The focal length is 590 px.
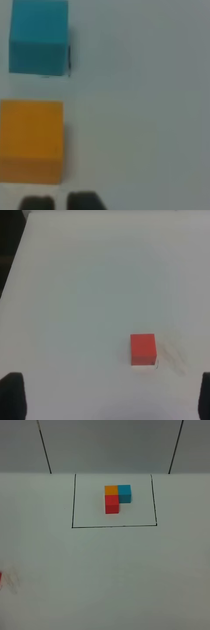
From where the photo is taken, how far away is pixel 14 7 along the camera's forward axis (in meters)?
0.412

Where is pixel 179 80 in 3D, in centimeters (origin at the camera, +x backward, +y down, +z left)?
(-44.3, -1.8, -5.5)

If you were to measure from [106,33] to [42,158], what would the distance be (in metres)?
0.143

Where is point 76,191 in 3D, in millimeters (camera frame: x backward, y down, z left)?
(-383, 56, 18)

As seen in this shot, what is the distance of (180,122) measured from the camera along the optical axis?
0.422 metres

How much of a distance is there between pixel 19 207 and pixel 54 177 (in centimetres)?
2.8

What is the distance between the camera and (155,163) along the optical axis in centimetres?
40.2

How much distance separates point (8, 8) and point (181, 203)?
0.200 meters

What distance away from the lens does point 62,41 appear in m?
0.401

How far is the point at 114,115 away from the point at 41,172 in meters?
0.078

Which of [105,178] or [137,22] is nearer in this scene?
[105,178]

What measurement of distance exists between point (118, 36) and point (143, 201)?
138 mm

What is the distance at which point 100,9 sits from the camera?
0.471m

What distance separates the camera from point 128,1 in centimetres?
48.0

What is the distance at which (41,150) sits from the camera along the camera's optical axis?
35.4cm

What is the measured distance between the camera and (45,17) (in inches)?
16.15

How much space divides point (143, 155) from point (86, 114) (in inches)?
1.92

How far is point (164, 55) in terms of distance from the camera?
454 millimetres

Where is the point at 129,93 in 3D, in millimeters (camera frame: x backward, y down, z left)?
(-430, -8, -18)
